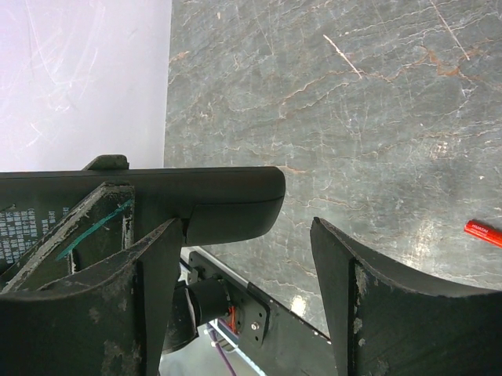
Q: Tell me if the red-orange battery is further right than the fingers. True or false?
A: true
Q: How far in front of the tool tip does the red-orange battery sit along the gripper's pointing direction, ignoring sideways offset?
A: 0.041 m
